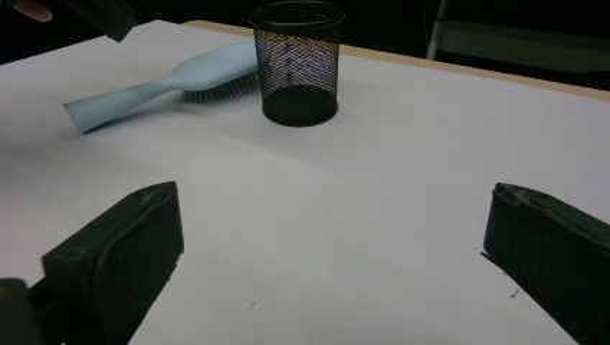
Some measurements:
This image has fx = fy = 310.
Query: At what distance from the camera does the spot at (x=371, y=71) appear?
Result: about 0.418m
Query: Is the spot at (x=553, y=42) more than 3m from where the picture was taken? Reply YES or NO.
Result: NO
Query: The spot at (x=127, y=135): more than 0.7m from the lens or not? Reply YES or NO.
Result: NO
Query: Is the spot at (x=330, y=291) nearer the camera than the spot at (x=380, y=35) is? Reply YES or NO.
Result: YES
Query: Estimate depth: the spot at (x=153, y=104).
Result: about 0.357m
Query: How far is the spot at (x=203, y=78) from where the picture was taken?
Result: about 0.332m
